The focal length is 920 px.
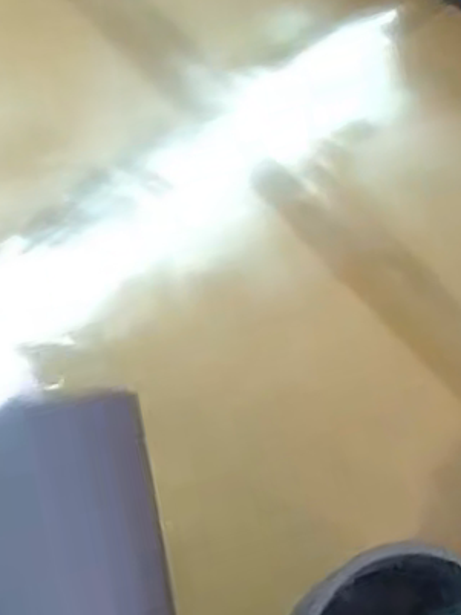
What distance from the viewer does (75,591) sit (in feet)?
0.742

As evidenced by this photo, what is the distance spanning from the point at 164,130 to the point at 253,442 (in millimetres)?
189

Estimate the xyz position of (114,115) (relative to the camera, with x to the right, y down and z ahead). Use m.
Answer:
(-0.069, -0.114, 0.539)

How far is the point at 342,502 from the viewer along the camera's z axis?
1.538 feet

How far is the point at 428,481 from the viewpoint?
0.476 meters

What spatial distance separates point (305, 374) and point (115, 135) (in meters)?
0.177

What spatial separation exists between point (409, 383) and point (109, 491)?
29.3cm

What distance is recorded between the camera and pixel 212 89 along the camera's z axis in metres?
0.550

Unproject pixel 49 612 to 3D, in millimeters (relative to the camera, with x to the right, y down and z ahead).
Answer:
(-41, 70, 225)

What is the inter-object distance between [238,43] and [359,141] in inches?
4.18

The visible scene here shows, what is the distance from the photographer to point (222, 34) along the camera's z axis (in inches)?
22.56

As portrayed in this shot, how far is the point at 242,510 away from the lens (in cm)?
46.3

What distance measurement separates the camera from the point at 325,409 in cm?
48.4

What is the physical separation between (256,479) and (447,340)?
0.130 meters

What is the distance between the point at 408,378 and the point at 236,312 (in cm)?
9.8

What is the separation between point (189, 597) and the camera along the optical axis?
447 millimetres

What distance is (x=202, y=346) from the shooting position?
1.592ft

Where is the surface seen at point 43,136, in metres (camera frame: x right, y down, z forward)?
(-0.108, -0.099, 0.530)
